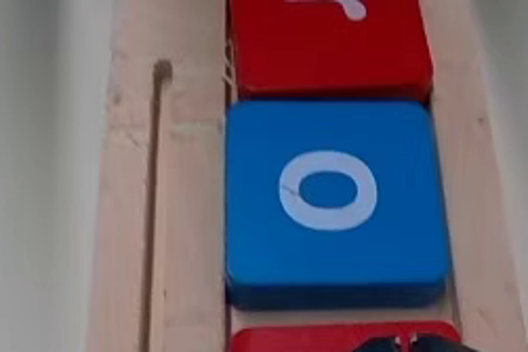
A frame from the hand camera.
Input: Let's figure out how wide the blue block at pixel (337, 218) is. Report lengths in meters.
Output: 0.032 meters or so.
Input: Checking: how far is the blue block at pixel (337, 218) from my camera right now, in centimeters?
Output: It's roughly 12.1 centimeters from the lens.
